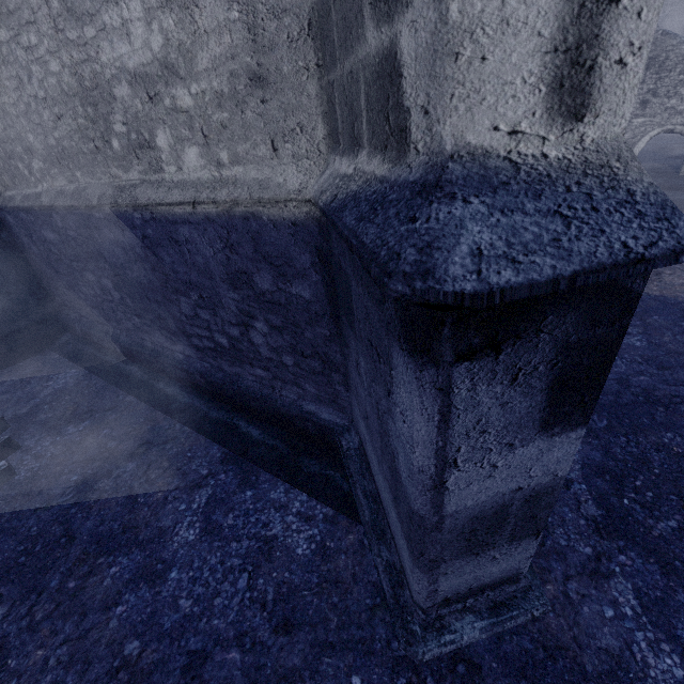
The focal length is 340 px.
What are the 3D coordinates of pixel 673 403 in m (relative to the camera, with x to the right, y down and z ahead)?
(3.41, 0.63, 3.52)

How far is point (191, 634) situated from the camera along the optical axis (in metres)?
2.34

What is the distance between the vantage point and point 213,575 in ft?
8.66

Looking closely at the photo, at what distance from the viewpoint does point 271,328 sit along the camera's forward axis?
9.73 feet

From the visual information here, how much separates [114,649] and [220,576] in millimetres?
737

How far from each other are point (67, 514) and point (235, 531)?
172 centimetres

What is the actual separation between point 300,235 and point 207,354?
93.5 inches

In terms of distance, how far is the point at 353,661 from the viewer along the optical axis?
2129 millimetres

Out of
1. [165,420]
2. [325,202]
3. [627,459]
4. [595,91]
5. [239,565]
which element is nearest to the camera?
[595,91]

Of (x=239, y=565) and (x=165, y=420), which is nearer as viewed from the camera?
(x=239, y=565)

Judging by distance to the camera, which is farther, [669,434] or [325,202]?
[669,434]

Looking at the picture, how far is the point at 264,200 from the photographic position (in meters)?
2.26

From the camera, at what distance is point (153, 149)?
2.80 metres

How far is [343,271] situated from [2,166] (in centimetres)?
589

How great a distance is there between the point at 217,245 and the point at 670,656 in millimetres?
3949

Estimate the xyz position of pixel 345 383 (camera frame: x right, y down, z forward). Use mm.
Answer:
(31, 343, 2852)

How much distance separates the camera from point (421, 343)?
92 centimetres

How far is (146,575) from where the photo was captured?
270 centimetres

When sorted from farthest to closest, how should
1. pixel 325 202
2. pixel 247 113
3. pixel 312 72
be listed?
pixel 247 113 → pixel 312 72 → pixel 325 202

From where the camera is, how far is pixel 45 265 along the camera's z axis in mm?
5398

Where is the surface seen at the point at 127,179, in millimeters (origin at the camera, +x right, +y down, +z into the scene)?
(-2017, -1534, 3219)

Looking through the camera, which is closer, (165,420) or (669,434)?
(669,434)

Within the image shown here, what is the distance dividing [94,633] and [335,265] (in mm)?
3054
